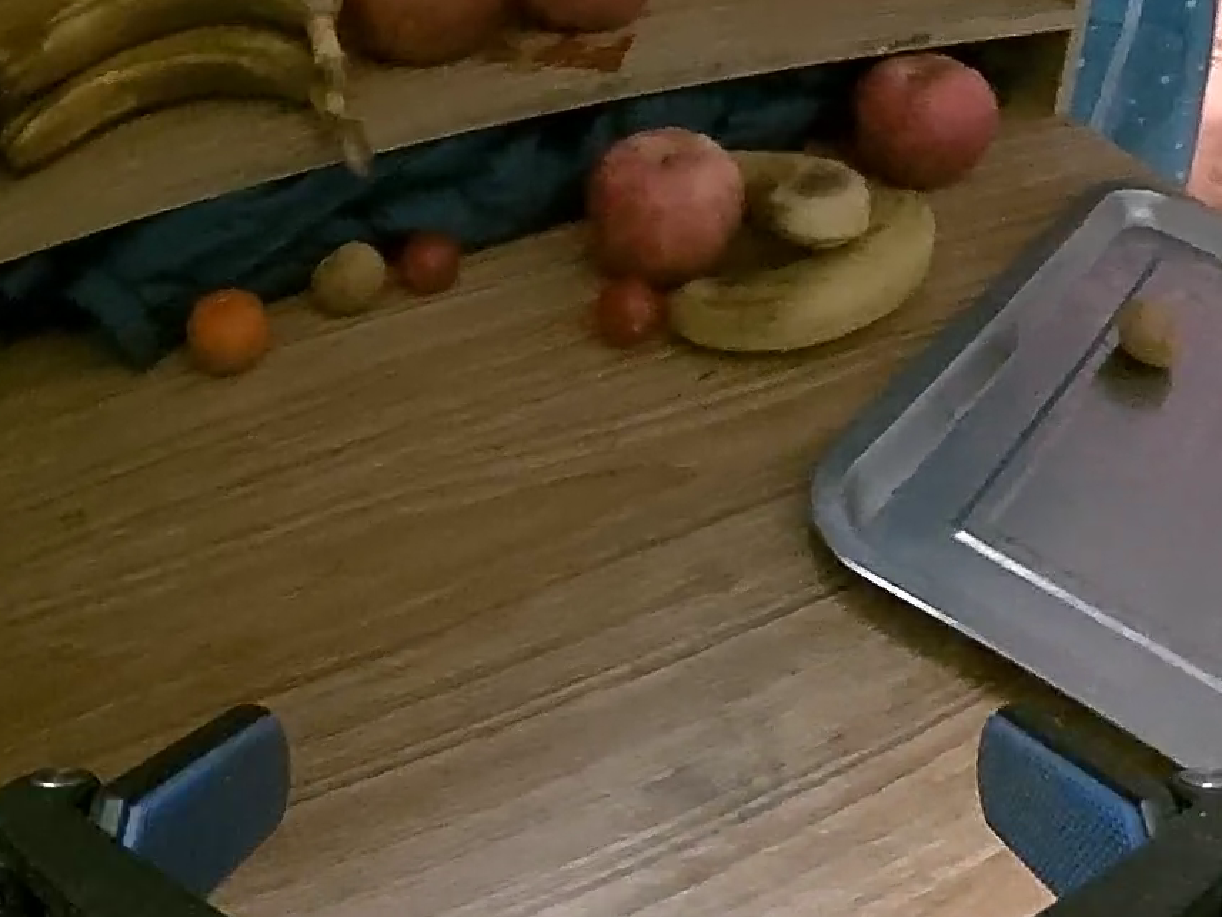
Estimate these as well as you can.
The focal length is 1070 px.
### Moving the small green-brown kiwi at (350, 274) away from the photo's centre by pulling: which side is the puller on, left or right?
left

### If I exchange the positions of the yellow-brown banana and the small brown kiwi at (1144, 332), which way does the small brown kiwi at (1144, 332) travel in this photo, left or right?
left

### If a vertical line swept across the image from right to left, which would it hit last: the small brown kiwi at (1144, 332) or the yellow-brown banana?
the yellow-brown banana

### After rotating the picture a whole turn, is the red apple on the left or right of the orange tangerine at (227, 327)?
right

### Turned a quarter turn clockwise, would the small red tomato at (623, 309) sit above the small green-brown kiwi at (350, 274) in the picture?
no

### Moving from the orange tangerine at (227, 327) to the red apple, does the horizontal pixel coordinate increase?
yes

